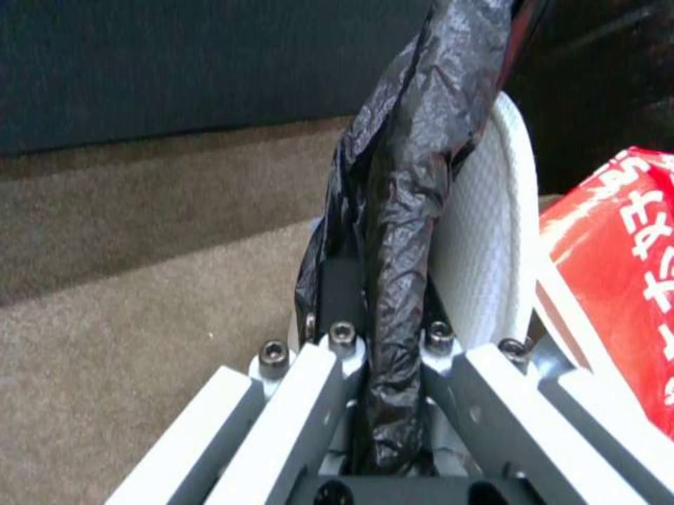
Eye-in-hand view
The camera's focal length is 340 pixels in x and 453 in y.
Estimate the distance between the camera and the surface at [477, 196]. [cm] Number only.
Answer: 12.5
hey which is further back, the surface at [275, 171] or the surface at [406, 386]
Answer: surface at [275, 171]
Is the surface at [446, 341] or the surface at [503, 405] the nearer one?
Answer: surface at [503, 405]
Tell me if the surface at [404, 385] is farther away than the surface at [245, 315]. (yes/no)
Answer: no
Give the 3D distance separating the surface at [503, 405] and the surface at [446, 341]. [cm] Number only.
Answer: 3.1
what's the real distance the surface at [406, 386] to the surface at [275, 171]
[cm] Number only.
Answer: 50.0
Roughly how far is the surface at [245, 315] from the surface at [404, 385] in the actual scene in cm? Number only.
Answer: 39.3
